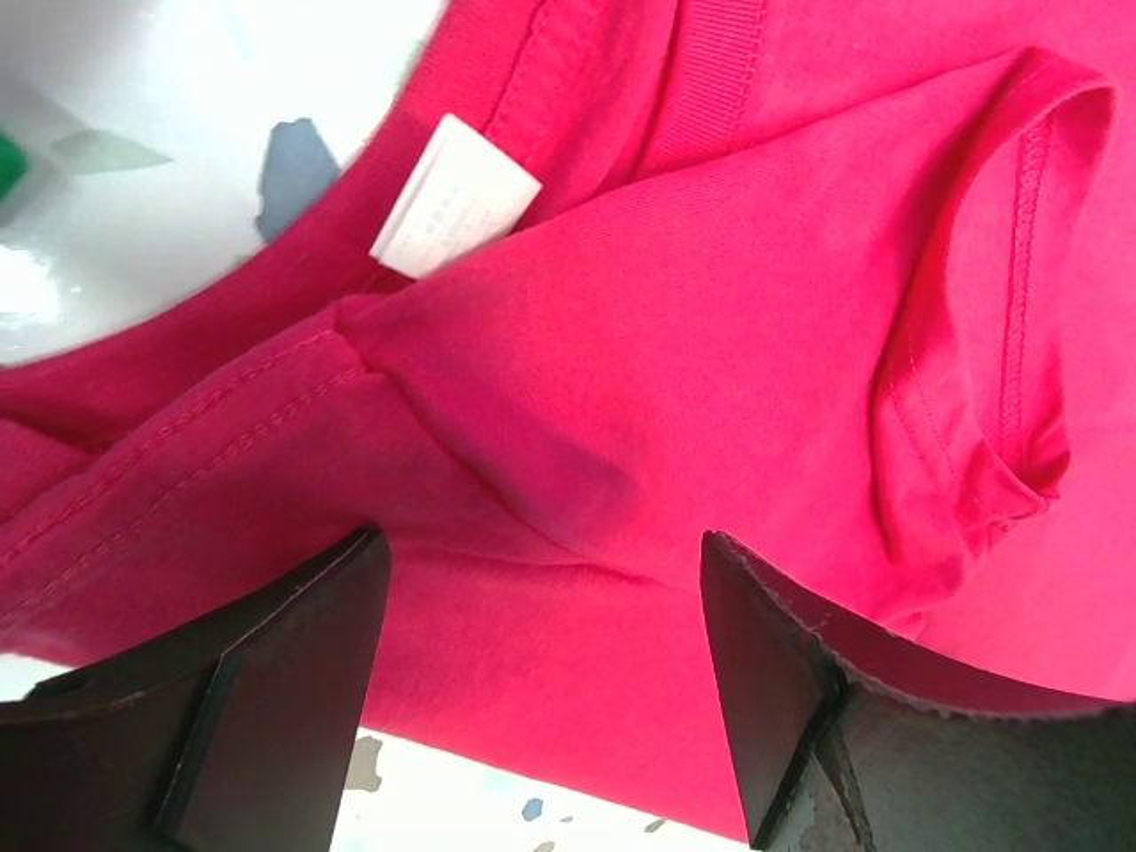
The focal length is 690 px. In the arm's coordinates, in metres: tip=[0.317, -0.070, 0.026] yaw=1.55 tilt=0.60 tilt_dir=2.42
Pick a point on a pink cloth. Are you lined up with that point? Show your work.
Pink cloth: at (710, 302)
Going straight down, the gripper lands at: (531, 532)
Gap right in the image ≈ 0.043 m
Gap up in the image ≈ 0.048 m
Image right, in the arm's axes = (cos(yaw), sin(yaw)) = (cos(1.55), sin(1.55)) = (0.021, 1.000)
Image up, in the arm's axes = (-sin(yaw), cos(yaw)) = (-1.000, 0.021)
Move = gap right × image right + gap up × image up = 0.043 × (0.021, 1.000) + 0.048 × (-1.000, 0.021) = (-0.047, 0.044) m
Goal = tip + move = (0.317, -0.070) + (-0.047, 0.044) = (0.270, -0.026) m
Distance to move = √((-0.047)² + 0.044²) = 0.064 m
Lined up (within 0.02 m)? 0.064 ≥ 0.02, so no
